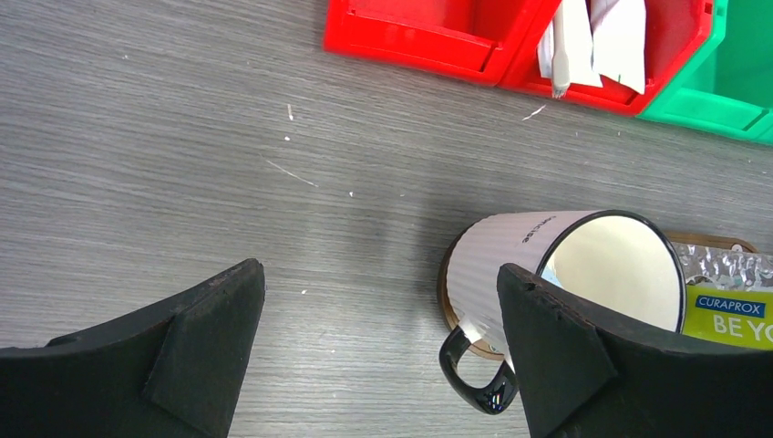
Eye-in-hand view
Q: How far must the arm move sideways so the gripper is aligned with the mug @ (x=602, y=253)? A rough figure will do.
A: Right 12 centimetres.
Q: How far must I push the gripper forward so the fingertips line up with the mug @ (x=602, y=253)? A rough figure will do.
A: 4 centimetres.
